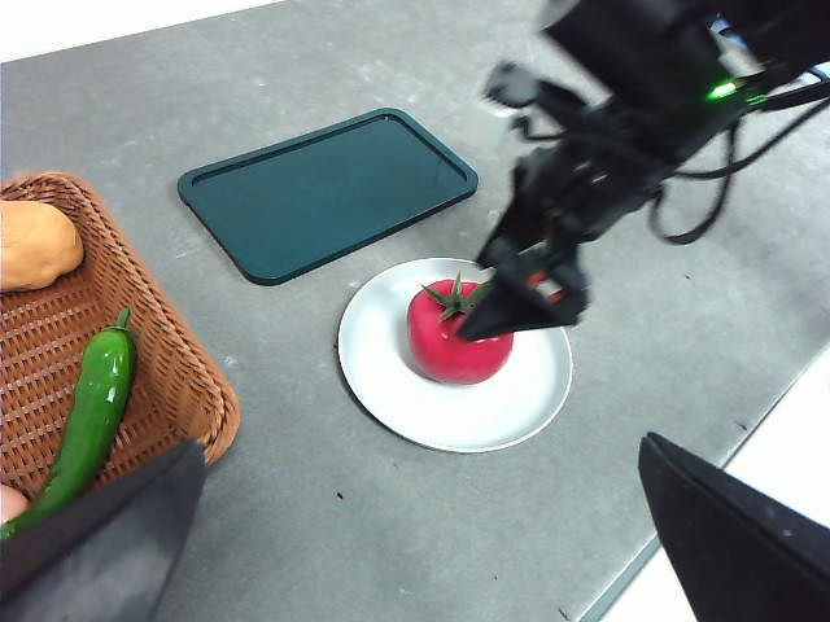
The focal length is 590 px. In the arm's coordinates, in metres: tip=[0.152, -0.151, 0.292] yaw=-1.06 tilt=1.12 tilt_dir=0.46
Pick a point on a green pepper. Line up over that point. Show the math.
Green pepper: pixel (91, 408)
Spot straight below the gripper: below the image
Gap right in the image ~ -0.189 m
Gap up in the image ~ 0.147 m
Image right, in the arm's axes = (cos(yaw), sin(yaw)) = (cos(-1.06), sin(-1.06)) = (0.489, -0.872)
Image up, in the arm's axes = (-sin(yaw), cos(yaw)) = (0.872, 0.489)
Move = gap right * image right + gap up * image up = -0.189 * (0.489, -0.872) + 0.147 * (0.872, 0.489) = (0.036, 0.237) m
New position = tip + move = (0.152, -0.151) + (0.036, 0.237) = (0.188, 0.086) m
Distance to move = sqrt(0.036**2 + 0.237**2) = 0.240 m
Lined up to begin with (within 0.02 m)? 0.240 >= 0.02, so no
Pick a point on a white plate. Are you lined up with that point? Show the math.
White plate: pixel (389, 376)
Spot straight below the gripper: below the image
Gap right in the image ~ -0.005 m
Gap up in the image ~ 0.215 m
Image right, in the arm's axes = (cos(yaw), sin(yaw)) = (cos(-1.06), sin(-1.06)) = (0.489, -0.872)
Image up, in the arm's axes = (-sin(yaw), cos(yaw)) = (0.872, 0.489)
Move = gap right * image right + gap up * image up = -0.005 * (0.489, -0.872) + 0.215 * (0.872, 0.489) = (0.185, 0.109) m
New position = tip + move = (0.152, -0.151) + (0.185, 0.109) = (0.337, -0.042) m
Distance to move = sqrt(0.185**2 + 0.109**2) = 0.215 m
Lined up (within 0.02 m)? 0.215 >= 0.02, so no
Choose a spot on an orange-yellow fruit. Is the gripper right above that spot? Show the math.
Orange-yellow fruit: pixel (33, 244)
Spot straight below the gripper: below the image
Gap right in the image ~ -0.262 m
Gap up in the image ~ 0.259 m
Image right, in the arm's axes = (cos(yaw), sin(yaw)) = (cos(-1.06), sin(-1.06)) = (0.489, -0.872)
Image up, in the arm's axes = (-sin(yaw), cos(yaw)) = (0.872, 0.489)
Move = gap right * image right + gap up * image up = -0.262 * (0.489, -0.872) + 0.259 * (0.872, 0.489) = (0.098, 0.355) m
New position = tip + move = (0.152, -0.151) + (0.098, 0.355) = (0.250, 0.204) m
Distance to move = sqrt(0.098**2 + 0.355**2) = 0.368 m
Lined up (within 0.02 m)? 0.368 >= 0.02, so no
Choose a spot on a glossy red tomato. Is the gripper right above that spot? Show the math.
Glossy red tomato: pixel (453, 338)
Spot straight below the gripper: below the image
Gap right in the image ~ 0.041 m
Gap up in the image ~ 0.220 m
Image right, in the arm's axes = (cos(yaw), sin(yaw)) = (cos(-1.06), sin(-1.06)) = (0.489, -0.872)
Image up, in the arm's axes = (-sin(yaw), cos(yaw)) = (0.872, 0.489)
Move = gap right * image right + gap up * image up = 0.041 * (0.489, -0.872) + 0.220 * (0.872, 0.489) = (0.212, 0.072) m
New position = tip + move = (0.152, -0.151) + (0.212, 0.072) = (0.364, -0.079) m
Distance to move = sqrt(0.212**2 + 0.072**2) = 0.224 m
Lined up (within 0.02 m)? 0.224 >= 0.02, so no
